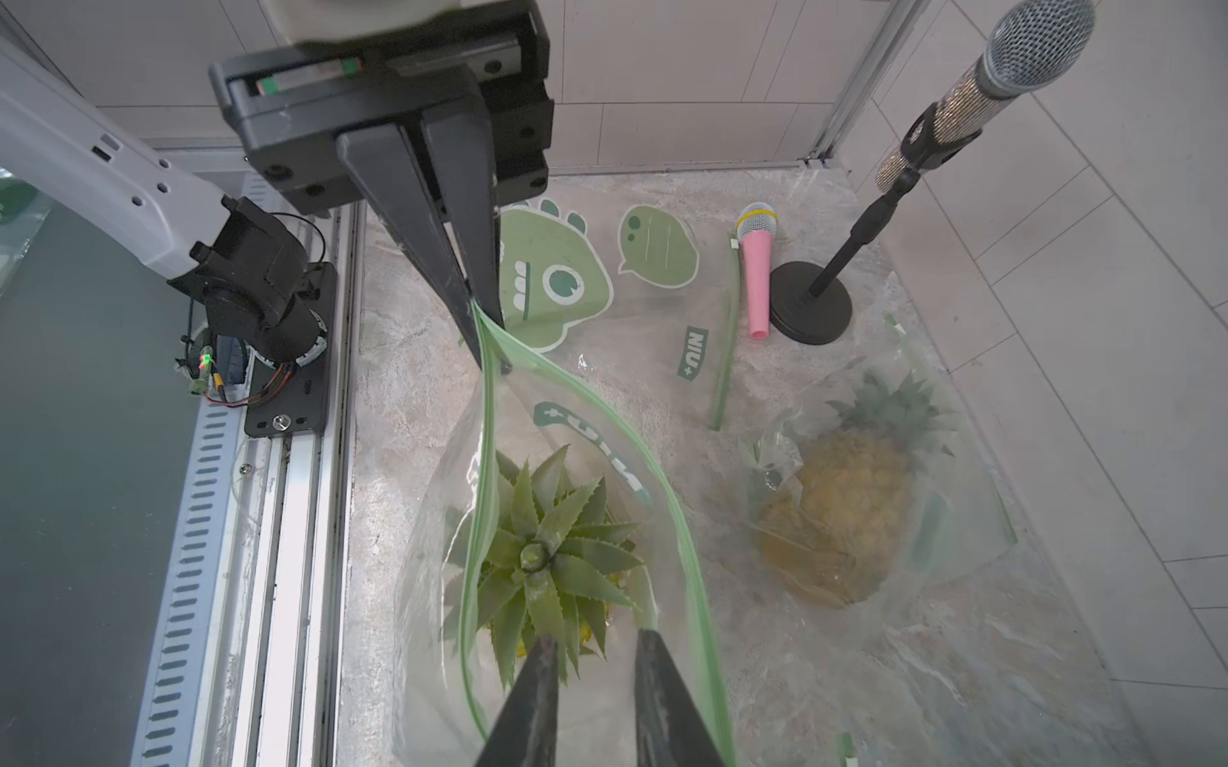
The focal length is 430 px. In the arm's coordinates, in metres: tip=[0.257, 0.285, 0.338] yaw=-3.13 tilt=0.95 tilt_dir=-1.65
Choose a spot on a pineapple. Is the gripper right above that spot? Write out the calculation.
Pineapple: pixel (833, 536)
Spot straight below the gripper: (548, 647)
Gap right in the image ≈ 0.215 m
Gap up in the image ≈ 0.075 m
Image right, in the arm's axes = (cos(yaw), sin(yaw)) = (cos(-3.13), sin(-3.13)) = (-1.000, -0.012)
Image up, in the arm's axes = (-sin(yaw), cos(yaw)) = (0.012, -1.000)
Move = gap right × image right + gap up × image up = 0.215 × (-1.000, -0.012) + 0.075 × (0.012, -1.000) = (-0.214, -0.078) m
Goal = tip + move = (0.257, 0.285) + (-0.214, -0.078) = (0.043, 0.207) m
Length of the move = √((-0.214)² + (-0.078)²) = 0.228 m
Lined up (within 0.02 m)? 0.228 ≥ 0.02, so no
